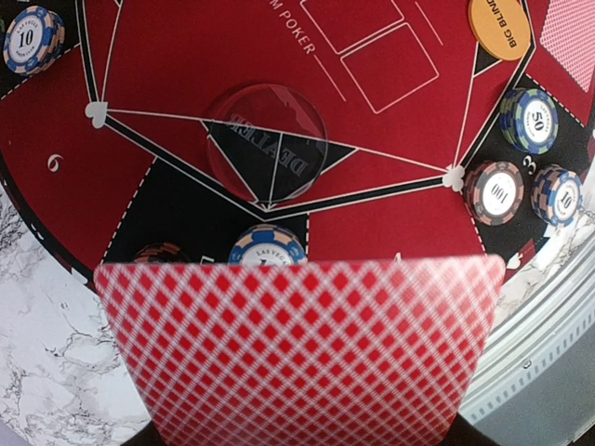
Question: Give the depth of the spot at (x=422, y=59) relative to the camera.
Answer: 0.146 meters.

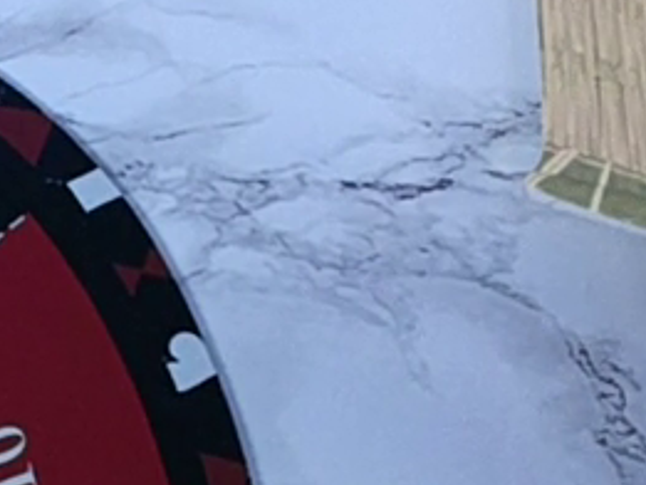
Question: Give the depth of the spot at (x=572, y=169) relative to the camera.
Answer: 0.199 meters.

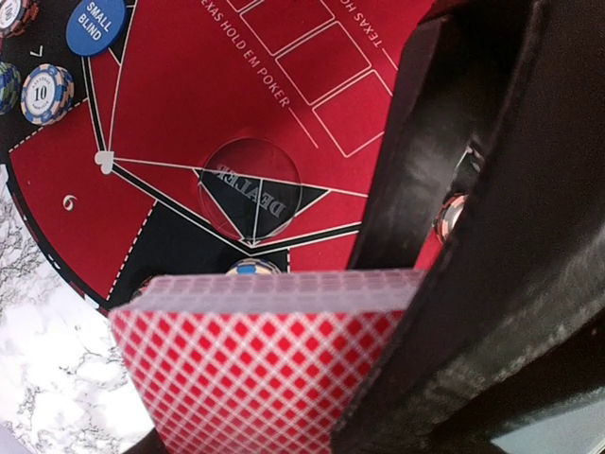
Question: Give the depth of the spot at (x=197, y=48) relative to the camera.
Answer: 0.161 meters.

